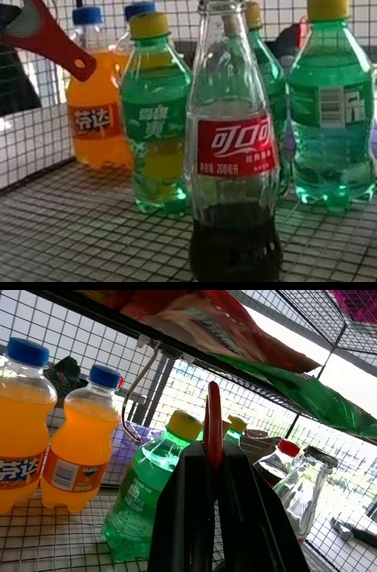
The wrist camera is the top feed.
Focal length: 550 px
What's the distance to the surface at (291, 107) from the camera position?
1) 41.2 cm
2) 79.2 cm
1
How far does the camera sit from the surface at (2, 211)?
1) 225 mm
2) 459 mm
2
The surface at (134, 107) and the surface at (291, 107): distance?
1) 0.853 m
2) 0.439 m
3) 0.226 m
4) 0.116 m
4
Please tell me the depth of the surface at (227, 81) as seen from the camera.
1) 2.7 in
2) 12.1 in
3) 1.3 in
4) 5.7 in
2
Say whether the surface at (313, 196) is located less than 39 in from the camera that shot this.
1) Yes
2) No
1
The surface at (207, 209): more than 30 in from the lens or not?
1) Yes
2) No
2
